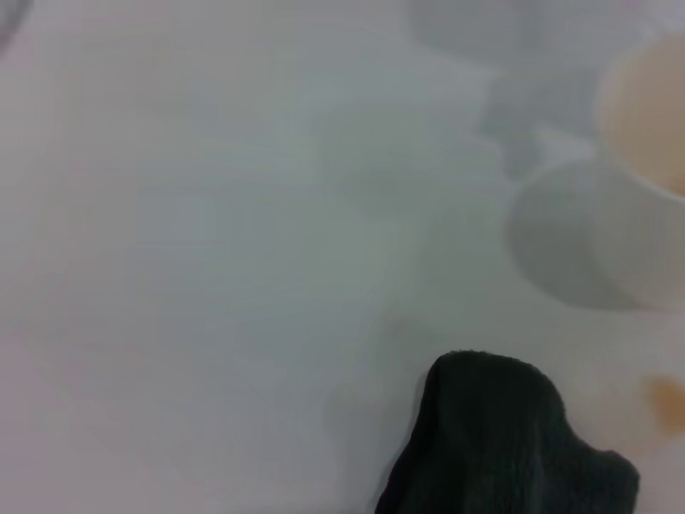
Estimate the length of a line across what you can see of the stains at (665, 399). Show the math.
Physical size ≈ 2.0 cm
Edges: (665, 377), (665, 434)
Apparent size = 434 - 377 = 57 px
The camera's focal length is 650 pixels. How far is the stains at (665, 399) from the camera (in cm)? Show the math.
Distance = focal length × physical size / apparent size = 650 × 2.0 / 57 = 22.8 cm
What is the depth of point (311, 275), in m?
0.277
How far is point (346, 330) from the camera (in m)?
0.262
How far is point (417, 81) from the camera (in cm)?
32.2
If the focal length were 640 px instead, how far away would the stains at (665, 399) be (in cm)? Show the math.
Distance = focal length × physical size / apparent size = 640 × 2.0 / 57 = 22.5 cm
